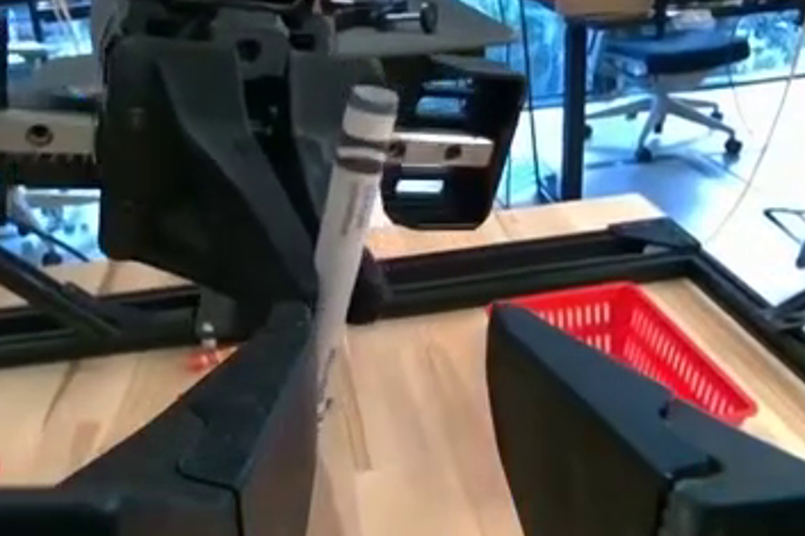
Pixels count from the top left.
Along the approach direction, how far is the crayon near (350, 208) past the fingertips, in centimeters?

approx. 2.7 cm

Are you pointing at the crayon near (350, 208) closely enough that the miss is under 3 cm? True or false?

true

